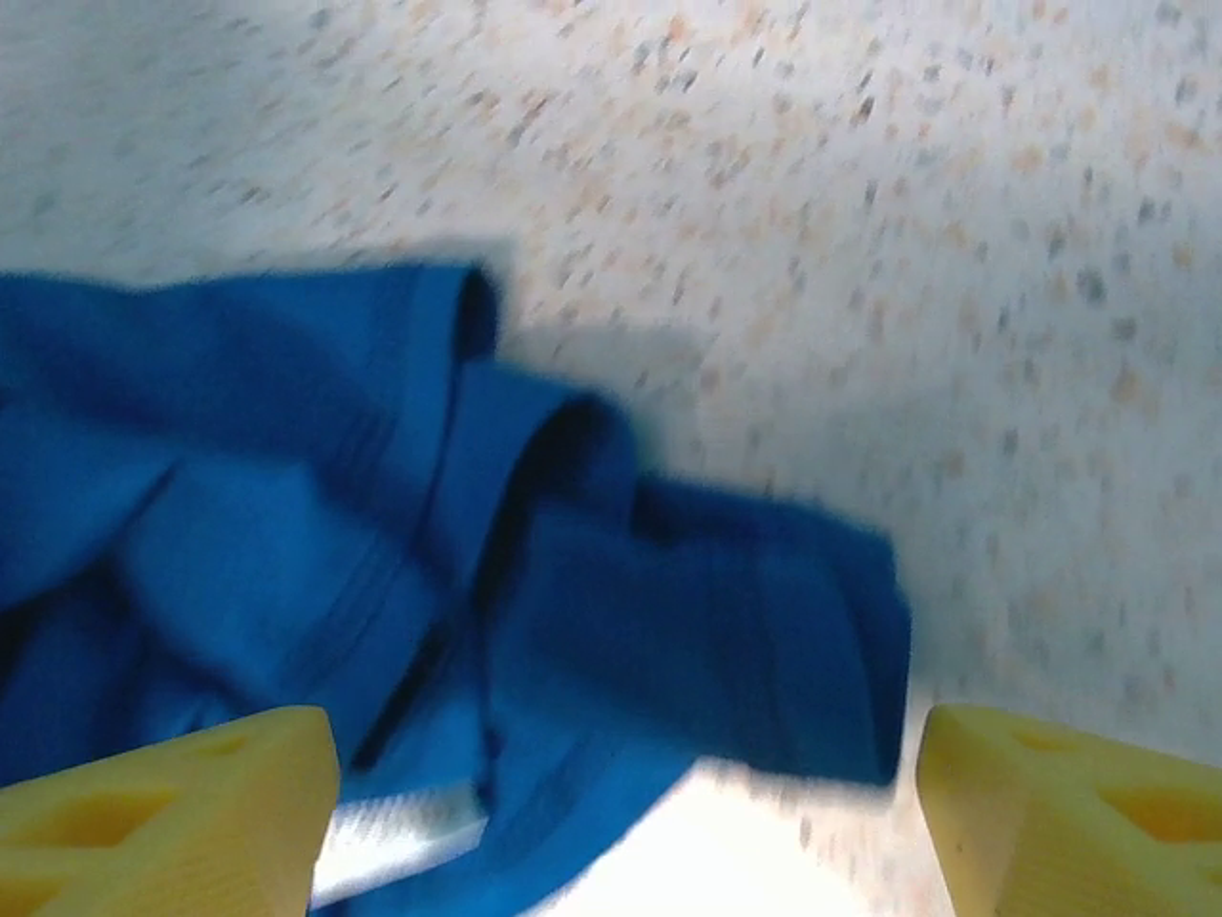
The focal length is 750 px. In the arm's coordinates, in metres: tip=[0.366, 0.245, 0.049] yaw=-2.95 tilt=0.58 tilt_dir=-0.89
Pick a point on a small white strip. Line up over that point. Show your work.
Small white strip: at (390, 841)
Where the gripper would land: (653, 714)
Offset right in the picture: about -0.047 m
Offset up in the picture: about -0.027 m
Picture right, in the arm's axes = (cos(yaw), sin(yaw)) = (cos(-2.95), sin(-2.95)) = (-0.982, -0.190)
Picture up, in the arm's axes = (-sin(yaw), cos(yaw)) = (0.190, -0.982)
Move = offset right * picture right + offset up * picture up = -0.047 * (-0.982, -0.190) + (-0.027) * (0.190, -0.982) = (0.041, 0.035) m
New position = tip + move = (0.366, 0.245) + (0.041, 0.035) = (0.407, 0.280) m
Distance to move = sqrt(0.041^2 + 0.035^2) = 0.054 m
Lined up before the move (within 0.02 m)? 0.054 >= 0.02, so no
